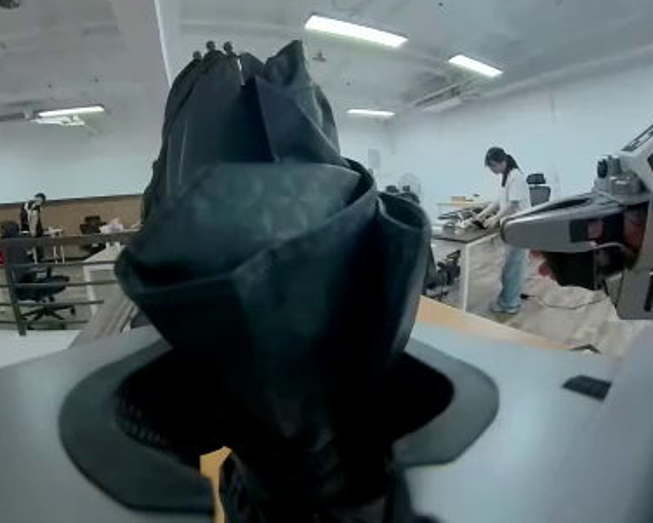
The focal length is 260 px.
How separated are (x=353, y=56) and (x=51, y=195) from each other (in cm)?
650.2

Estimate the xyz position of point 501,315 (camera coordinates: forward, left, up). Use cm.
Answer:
(254.2, -173.0, -59.6)

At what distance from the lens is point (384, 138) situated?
6.548m

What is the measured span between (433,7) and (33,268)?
5882mm

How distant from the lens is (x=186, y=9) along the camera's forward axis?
1.892m

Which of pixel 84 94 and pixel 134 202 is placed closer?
pixel 84 94

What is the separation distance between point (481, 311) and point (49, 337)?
4.343 metres

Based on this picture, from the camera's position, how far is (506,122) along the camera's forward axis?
456.3 cm

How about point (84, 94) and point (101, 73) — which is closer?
point (101, 73)

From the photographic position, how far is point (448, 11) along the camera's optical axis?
2.576 metres

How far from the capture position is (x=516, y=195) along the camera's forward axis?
88.34 inches

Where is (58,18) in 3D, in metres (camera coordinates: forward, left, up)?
(1.077, 2.867, 2.487)

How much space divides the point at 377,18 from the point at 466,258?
3355 mm

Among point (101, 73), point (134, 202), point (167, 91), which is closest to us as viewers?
point (167, 91)

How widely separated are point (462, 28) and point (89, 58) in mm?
5765

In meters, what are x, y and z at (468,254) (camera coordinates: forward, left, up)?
(2.261, -1.231, 0.018)

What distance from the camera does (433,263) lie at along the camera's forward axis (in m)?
2.289

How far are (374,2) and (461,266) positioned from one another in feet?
10.933

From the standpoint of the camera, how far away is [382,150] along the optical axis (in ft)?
21.896

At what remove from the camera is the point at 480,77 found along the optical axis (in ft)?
14.294

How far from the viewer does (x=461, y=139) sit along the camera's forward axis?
5.491 m

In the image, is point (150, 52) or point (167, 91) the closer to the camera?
point (150, 52)

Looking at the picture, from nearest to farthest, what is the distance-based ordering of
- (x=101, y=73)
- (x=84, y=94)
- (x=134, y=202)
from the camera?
(x=101, y=73) < (x=84, y=94) < (x=134, y=202)
